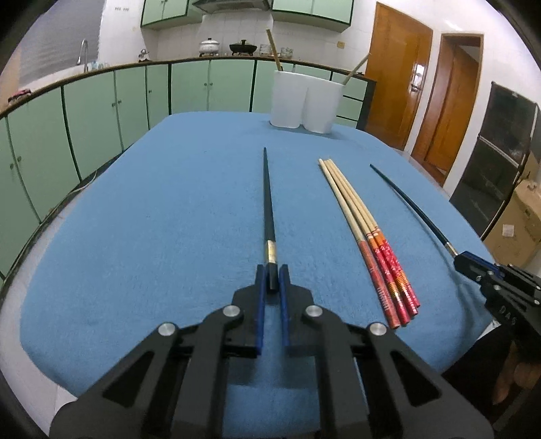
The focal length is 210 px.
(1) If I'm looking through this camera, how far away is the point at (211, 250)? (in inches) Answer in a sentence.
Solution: From the look of it, the point at (211, 250) is 5.9in from the camera.
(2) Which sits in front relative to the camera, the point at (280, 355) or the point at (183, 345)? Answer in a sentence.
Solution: Of the point at (280, 355) and the point at (183, 345), the camera is closer to the point at (183, 345).
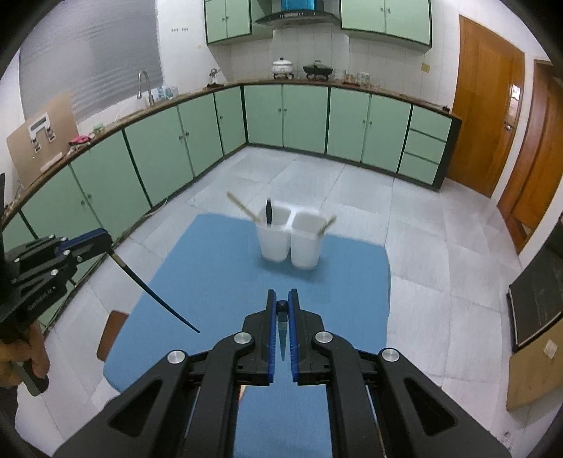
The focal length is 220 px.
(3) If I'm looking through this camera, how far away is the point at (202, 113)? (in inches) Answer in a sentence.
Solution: From the look of it, the point at (202, 113) is 62.3in from the camera.
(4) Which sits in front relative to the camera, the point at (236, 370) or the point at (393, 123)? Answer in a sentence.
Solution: Of the point at (236, 370) and the point at (393, 123), the camera is closer to the point at (236, 370).
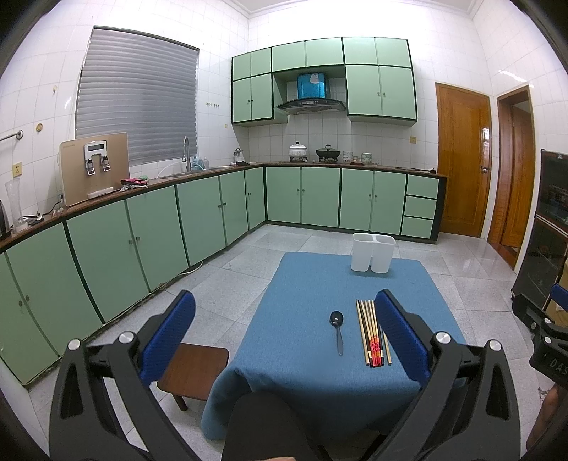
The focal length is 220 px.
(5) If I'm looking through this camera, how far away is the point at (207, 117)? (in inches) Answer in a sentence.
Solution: From the look of it, the point at (207, 117) is 90.2in from the camera.
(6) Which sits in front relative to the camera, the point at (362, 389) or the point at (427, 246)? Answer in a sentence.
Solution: Of the point at (362, 389) and the point at (427, 246), the camera is closer to the point at (362, 389).
